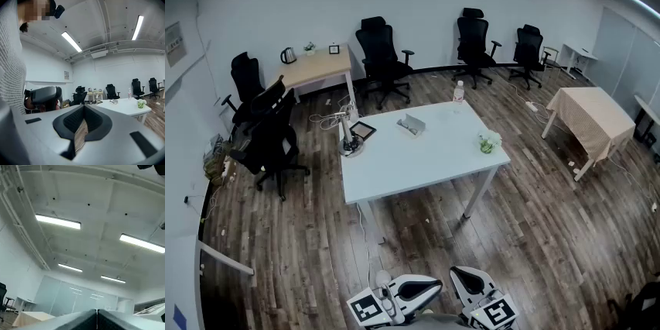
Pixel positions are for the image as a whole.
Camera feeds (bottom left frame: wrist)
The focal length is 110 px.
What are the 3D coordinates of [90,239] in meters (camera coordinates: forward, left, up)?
(4.322, -0.313, 0.320)

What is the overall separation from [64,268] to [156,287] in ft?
16.704

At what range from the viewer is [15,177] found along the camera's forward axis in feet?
7.936

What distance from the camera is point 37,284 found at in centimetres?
589.5

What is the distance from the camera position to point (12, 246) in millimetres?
3755

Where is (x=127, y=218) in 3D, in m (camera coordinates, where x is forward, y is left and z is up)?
(2.952, -1.262, 0.835)

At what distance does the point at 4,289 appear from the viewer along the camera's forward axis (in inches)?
125.76

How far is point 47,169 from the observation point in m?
2.298

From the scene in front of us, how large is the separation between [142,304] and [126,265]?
223.0cm

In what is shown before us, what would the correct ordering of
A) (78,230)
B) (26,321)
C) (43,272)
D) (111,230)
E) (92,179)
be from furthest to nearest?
(43,272) → (78,230) → (111,230) → (92,179) → (26,321)

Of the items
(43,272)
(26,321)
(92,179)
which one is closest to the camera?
(26,321)

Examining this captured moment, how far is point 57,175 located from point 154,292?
5554 millimetres

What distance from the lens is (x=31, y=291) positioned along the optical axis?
5.487 metres

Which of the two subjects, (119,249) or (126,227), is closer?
(126,227)

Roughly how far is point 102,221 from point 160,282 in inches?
142.38

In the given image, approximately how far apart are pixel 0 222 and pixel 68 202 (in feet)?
7.090

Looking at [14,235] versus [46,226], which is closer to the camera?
[14,235]

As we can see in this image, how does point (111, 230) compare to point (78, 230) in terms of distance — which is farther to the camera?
point (78, 230)

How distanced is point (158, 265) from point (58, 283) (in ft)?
16.994

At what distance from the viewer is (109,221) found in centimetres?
324.3

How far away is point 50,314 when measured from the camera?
503.2 centimetres

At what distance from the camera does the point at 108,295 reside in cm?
556.0

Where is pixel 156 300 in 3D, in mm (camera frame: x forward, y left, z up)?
(3760, -3117, -2246)
